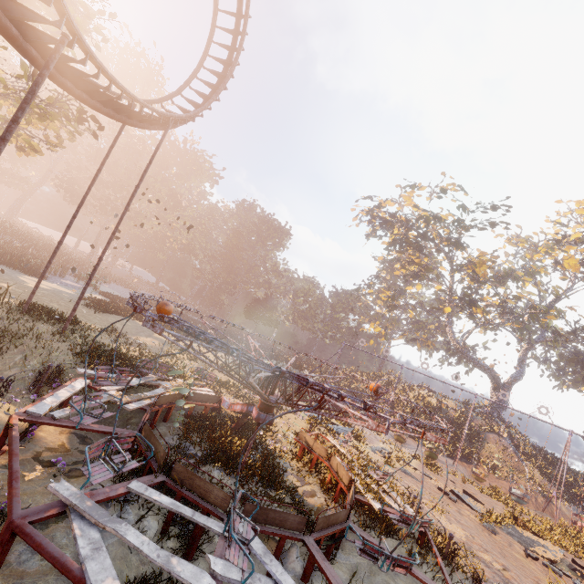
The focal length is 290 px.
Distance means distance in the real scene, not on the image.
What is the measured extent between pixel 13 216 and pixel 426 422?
72.6m

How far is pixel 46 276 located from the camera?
87.7 ft

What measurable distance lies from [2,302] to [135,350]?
6231 millimetres

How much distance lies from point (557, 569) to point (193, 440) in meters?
16.0

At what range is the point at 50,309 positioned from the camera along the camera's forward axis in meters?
15.1

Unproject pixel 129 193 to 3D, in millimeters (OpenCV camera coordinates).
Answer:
(-30680, -18477, 55000)

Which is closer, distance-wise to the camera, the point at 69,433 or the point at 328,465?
the point at 69,433

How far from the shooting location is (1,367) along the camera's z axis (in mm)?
10180

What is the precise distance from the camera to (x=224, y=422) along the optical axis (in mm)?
12195

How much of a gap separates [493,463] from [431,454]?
335 inches

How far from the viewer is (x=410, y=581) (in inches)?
301

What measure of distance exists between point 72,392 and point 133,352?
27.9 feet

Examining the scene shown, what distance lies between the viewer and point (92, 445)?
4.83 m

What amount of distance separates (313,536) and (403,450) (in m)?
20.6

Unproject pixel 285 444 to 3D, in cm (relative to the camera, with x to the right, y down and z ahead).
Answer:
(-30, 680, 1298)

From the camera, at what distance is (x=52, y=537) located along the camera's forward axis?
5.07 m

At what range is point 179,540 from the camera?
20.9 feet

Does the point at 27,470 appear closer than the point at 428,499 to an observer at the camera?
Yes

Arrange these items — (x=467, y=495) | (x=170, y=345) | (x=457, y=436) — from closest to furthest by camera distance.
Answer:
(x=467, y=495) < (x=170, y=345) < (x=457, y=436)

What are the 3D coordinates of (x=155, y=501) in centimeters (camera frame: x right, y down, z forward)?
(-262, 403, 562)

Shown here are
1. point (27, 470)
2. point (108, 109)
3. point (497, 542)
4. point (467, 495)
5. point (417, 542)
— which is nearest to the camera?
point (27, 470)

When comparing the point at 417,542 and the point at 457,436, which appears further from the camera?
the point at 457,436

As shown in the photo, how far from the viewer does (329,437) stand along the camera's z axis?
1406cm
